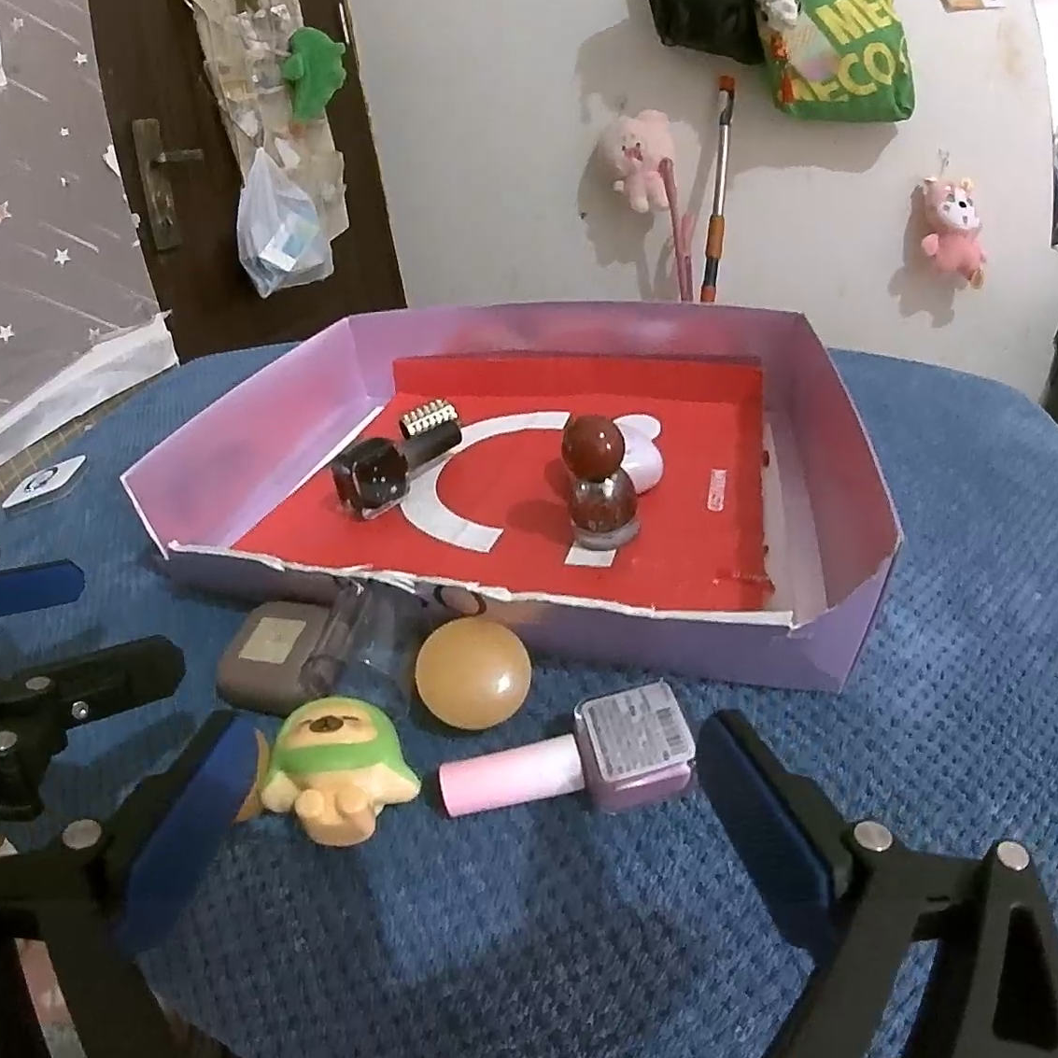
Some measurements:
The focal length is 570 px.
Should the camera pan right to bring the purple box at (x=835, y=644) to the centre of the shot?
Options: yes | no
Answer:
yes
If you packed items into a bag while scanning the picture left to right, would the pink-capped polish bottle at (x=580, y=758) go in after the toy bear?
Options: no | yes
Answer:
yes
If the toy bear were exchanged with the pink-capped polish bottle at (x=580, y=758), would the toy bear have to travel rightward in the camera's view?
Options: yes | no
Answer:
yes
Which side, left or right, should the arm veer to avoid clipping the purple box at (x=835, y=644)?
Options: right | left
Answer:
left
